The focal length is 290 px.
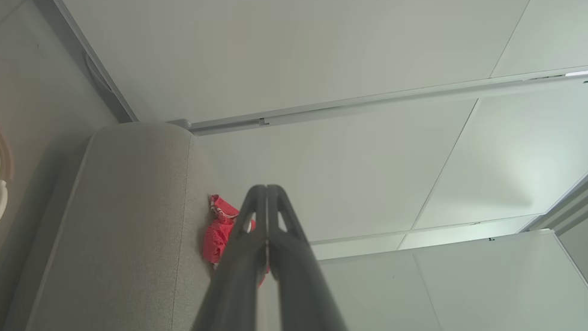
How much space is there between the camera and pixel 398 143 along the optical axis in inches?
44.38

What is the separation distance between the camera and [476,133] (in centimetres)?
110.7

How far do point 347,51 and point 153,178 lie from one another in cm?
61.5

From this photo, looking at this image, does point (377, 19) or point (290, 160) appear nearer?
point (377, 19)

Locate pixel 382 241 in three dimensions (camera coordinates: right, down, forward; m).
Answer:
(0.479, 0.415, 1.620)

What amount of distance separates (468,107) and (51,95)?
1.209 metres

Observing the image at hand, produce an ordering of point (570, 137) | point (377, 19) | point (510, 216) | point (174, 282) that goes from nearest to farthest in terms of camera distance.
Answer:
point (174, 282), point (377, 19), point (570, 137), point (510, 216)

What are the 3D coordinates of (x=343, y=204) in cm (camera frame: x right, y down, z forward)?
(23.3, 18.4, 140.2)

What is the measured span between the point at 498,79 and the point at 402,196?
2.092 feet

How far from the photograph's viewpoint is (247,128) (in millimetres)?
1003

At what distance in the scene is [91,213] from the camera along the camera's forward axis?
487 millimetres

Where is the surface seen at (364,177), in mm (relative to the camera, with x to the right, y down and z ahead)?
(296, 51, 1264)

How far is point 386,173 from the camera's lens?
1.259 meters

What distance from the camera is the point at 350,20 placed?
766 mm

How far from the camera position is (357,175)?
124.7cm

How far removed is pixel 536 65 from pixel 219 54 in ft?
3.095

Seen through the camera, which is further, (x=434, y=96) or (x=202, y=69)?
(x=434, y=96)

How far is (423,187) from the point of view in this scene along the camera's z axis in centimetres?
136.7

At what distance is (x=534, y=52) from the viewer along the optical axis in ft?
2.889

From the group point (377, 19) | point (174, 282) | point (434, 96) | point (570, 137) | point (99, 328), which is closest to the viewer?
point (99, 328)

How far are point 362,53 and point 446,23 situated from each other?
224mm

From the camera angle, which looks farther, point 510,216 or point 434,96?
point 510,216

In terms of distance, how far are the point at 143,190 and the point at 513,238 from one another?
1.880 meters
